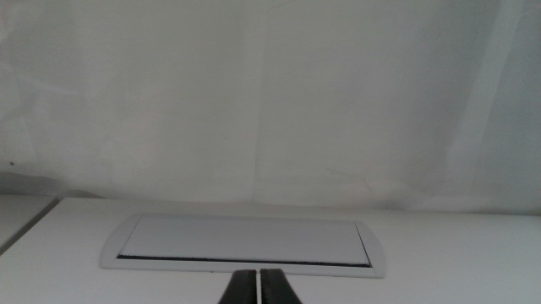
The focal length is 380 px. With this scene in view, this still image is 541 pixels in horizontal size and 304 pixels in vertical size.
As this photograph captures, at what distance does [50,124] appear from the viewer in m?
0.538

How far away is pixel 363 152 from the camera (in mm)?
549

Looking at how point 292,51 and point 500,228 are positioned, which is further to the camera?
point 500,228

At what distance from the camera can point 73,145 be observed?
0.552 metres

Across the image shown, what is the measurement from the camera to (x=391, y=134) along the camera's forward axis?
0.537m

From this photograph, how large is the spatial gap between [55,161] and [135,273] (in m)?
0.253

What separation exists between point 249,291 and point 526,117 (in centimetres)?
58.0

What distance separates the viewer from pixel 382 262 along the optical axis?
46.4 centimetres

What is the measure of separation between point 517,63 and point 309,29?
274mm

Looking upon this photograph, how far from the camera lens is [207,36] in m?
0.475

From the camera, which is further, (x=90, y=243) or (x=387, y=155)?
(x=387, y=155)

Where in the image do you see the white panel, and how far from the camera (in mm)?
(245, 241), 491 mm

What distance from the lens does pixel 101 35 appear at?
47.9cm

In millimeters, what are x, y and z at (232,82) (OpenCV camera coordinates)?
(-56, -94, 501)

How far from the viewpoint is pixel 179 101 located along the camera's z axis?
515 mm

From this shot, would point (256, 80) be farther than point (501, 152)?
No

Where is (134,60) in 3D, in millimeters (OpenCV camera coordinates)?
(-179, -120, 492)

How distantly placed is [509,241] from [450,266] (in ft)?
0.381
